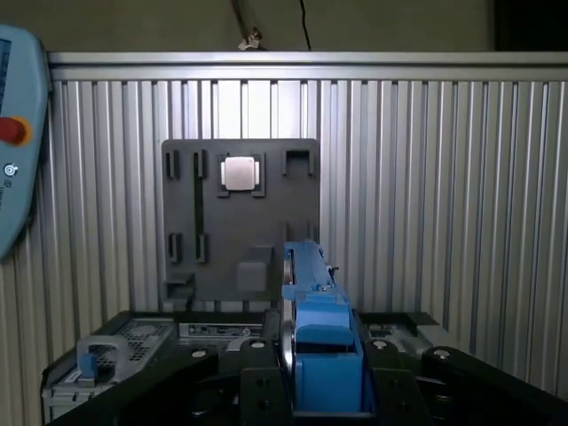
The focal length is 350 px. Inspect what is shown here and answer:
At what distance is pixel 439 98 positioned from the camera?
46.1cm

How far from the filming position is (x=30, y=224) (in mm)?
475

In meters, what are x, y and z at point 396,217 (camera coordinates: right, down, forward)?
(0.150, 0.000, 0.471)

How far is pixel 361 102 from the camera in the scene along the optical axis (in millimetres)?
462

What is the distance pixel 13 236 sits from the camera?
0.450m

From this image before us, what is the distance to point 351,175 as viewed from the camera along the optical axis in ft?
1.534

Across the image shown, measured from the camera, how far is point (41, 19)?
120.6 cm

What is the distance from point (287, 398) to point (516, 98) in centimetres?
52.5

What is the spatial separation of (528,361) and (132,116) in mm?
642

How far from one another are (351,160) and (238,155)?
0.490 ft

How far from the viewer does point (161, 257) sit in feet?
1.568

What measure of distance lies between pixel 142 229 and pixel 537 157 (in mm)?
540

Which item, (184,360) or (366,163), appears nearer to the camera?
(184,360)

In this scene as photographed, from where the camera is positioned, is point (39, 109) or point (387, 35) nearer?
point (39, 109)

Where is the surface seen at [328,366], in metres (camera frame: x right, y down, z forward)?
(0.014, 0.047, 0.110)

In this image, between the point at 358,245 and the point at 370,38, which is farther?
the point at 370,38

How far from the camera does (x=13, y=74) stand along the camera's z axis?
1.396ft

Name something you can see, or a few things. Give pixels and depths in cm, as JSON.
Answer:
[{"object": "teach pendant", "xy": [13, 132], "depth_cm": 41.7}, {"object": "disk", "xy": [319, 324], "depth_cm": 12.1}]
